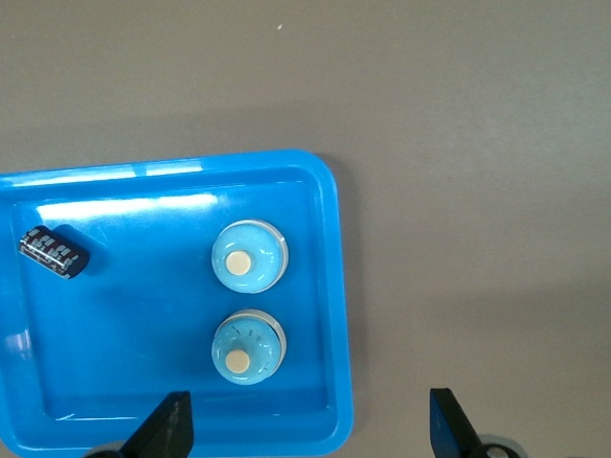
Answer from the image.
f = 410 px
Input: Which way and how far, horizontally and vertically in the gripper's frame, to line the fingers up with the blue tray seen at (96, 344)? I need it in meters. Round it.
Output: left: 0.22, down: 0.06
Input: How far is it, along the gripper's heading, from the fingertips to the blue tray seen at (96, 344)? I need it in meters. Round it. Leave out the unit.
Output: 0.22
